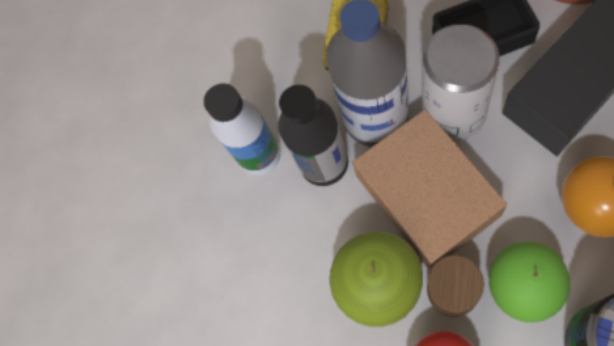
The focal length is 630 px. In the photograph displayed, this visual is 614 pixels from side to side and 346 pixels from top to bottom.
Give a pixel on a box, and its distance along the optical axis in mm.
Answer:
[428, 189], 568 mm

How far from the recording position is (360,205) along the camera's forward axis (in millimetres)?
622

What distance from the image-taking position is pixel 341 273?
0.537 metres

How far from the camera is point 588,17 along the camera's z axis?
58.7 cm

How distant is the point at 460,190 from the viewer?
1.847 feet

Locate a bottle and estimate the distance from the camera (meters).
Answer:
(368, 74), 0.500 meters

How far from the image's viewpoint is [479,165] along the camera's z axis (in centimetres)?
61.3

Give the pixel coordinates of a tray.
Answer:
[495,19]

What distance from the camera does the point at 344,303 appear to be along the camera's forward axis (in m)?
0.536

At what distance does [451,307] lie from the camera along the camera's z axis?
535 millimetres

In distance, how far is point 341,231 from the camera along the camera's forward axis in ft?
2.025
